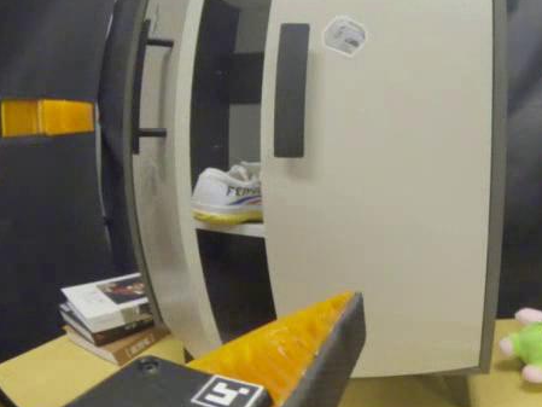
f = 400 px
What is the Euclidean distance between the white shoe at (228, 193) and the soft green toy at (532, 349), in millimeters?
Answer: 535
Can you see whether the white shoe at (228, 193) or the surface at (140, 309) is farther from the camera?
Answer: surface at (140, 309)
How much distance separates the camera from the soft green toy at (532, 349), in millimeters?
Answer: 479
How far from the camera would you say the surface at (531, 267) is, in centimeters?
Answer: 86.1
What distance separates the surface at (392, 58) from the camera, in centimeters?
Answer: 37.8
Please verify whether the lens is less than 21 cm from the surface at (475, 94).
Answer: Nope
